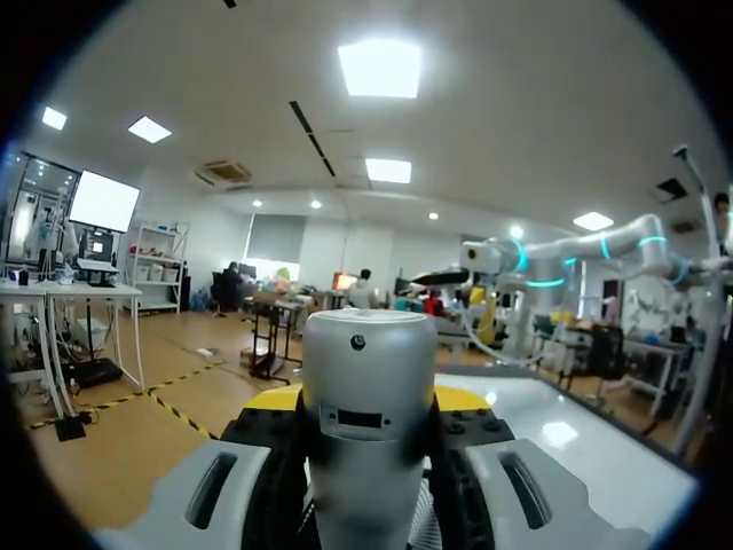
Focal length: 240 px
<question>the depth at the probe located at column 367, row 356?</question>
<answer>7 centimeters</answer>
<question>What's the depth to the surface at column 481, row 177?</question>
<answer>283 centimeters</answer>
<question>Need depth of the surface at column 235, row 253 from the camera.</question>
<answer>497 centimeters</answer>
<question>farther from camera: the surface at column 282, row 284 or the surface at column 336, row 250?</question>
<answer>The surface at column 336, row 250</answer>
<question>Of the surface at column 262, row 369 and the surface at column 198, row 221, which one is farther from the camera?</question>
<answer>The surface at column 198, row 221</answer>
